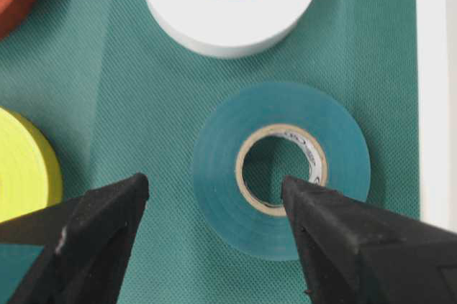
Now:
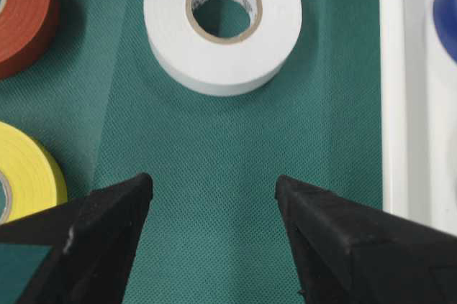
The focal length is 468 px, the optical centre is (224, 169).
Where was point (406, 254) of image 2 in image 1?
on the gripper
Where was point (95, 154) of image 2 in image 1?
[90, 130]
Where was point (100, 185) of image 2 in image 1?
[97, 165]
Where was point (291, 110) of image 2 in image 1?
[309, 71]
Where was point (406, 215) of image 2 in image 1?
[446, 193]
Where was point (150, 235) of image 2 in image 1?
[156, 218]
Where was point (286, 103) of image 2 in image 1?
[303, 63]
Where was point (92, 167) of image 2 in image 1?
[87, 144]
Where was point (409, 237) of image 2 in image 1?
on the gripper
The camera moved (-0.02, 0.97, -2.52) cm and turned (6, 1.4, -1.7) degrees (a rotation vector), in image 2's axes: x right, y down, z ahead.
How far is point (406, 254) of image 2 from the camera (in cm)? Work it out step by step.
In image 1: it moves with the camera, so can't triangulate
Estimated depth: about 8.5 cm
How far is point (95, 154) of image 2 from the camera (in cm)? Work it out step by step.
In image 1: (90, 130)
Lens distortion: small
Corrected for the turn = (90, 130) rotated by (-6, -1.4, 1.7) degrees = (79, 175)
Disparity in y = 175 - 154 = 21 px
Pixels from centre = 175 - 169 = 6 px
Depth = (focal length * move down - pixels from centre * move ahead) / disparity = (468 * 0.97 - 6 * (-2.52)) / 21 = (453.96 - (-15.12)) / 21 = 469.08 / 21 = 22.3 cm
